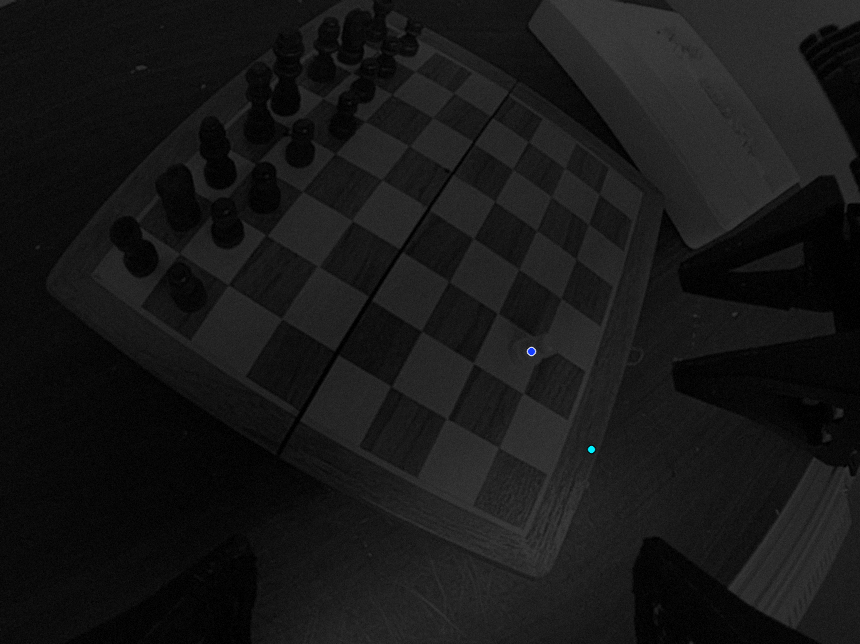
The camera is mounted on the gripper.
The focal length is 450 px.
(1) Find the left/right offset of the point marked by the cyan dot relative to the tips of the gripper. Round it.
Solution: Best guess: 3 in right.
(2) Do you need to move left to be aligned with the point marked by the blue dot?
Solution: No.
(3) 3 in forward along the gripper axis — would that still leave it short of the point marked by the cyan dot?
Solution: Yes.
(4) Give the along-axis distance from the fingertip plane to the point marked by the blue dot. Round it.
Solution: That'd be 5 in.
